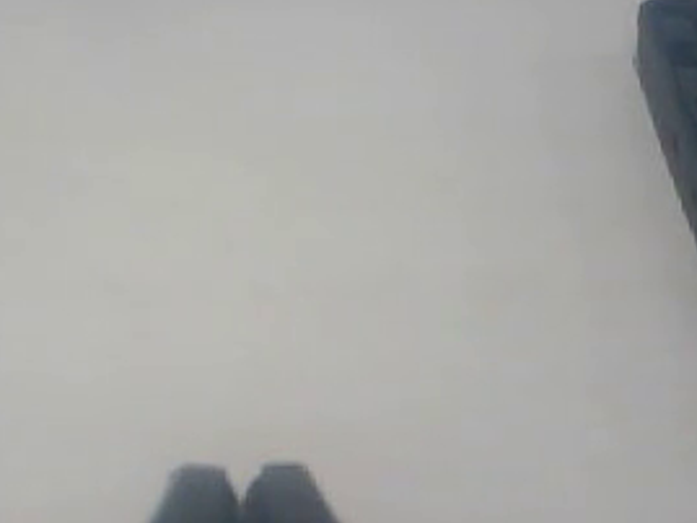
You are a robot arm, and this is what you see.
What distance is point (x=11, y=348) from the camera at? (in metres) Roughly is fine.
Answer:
About 0.42 metres.
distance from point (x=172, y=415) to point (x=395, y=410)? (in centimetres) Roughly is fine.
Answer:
That's roughly 7 centimetres.
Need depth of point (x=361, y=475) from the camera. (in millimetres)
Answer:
It's about 372 millimetres away.
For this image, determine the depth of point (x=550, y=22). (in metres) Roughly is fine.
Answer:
Roughly 0.63 metres.
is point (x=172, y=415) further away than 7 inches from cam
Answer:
yes
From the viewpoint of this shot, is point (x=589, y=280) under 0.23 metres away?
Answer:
no
